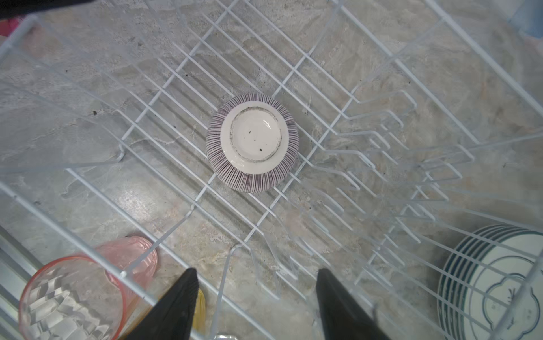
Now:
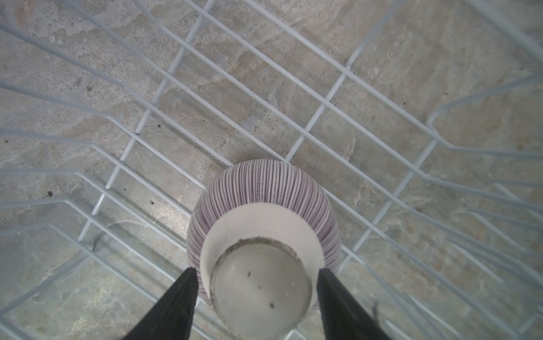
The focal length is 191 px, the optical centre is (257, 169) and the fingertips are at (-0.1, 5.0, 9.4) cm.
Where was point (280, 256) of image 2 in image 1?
[266, 121]
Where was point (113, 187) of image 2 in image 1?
[147, 113]
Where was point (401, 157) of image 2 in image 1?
[338, 109]
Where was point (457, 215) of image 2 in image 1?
[368, 152]
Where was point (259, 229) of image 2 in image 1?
[256, 105]
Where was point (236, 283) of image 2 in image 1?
[243, 134]
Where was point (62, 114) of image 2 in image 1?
[116, 58]
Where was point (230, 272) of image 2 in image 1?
[241, 126]
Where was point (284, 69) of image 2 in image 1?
[273, 49]
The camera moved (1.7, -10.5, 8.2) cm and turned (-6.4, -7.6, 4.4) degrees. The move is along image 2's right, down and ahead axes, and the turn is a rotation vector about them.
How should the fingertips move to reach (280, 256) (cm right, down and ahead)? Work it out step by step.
Same point in image 1: (266, 121)
Lens distortion: small
Without the rotation = (266, 121) rotated by (6.4, 7.6, -4.4) degrees = (288, 95)
Parallax in y = 95 - 256 = -161 px
Pixels from centre = 95 - 169 = -74 px
Depth = (focal length · move down - pixels from centre · move ahead) / parallax = (191 · (-10.5) - (-74) · 8.2) / (-161) = (-2005.5 - (-606.8)) / (-161) = -1398.7 / (-161) = 8.7 cm
Right of the camera ≈ 1.1 cm
Down from the camera ≈ 3.7 cm
From the fingertips = (right, down, depth) - fingertips = (1.1, 3.7, 8.7) - (-0.1, 5.0, 9.4) = (1.2, -1.3, -0.7) cm
Between the fingers? maybe
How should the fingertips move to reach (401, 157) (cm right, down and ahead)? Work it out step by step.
Same point in image 1: (338, 109)
Lens distortion: small
Without the rotation = (338, 109) rotated by (6.4, 7.6, -4.4) degrees = (368, 71)
Parallax in y = 71 - 157 = -86 px
Pixels from centre = 71 - 169 = -98 px
Depth = (focal length · move down - pixels from centre · move ahead) / parallax = (191 · (-10.5) - (-98) · 8.2) / (-86) = (-2005.5 - (-803.6)) / (-86) = -1201.9 / (-86) = 14.0 cm
Right of the camera ≈ 10.7 cm
Down from the camera ≈ -0.8 cm
From the fingertips = (right, down, depth) - fingertips = (10.7, -0.8, 14.0) - (-0.1, 5.0, 9.4) = (10.8, -5.8, 4.6) cm
Between the fingers? no
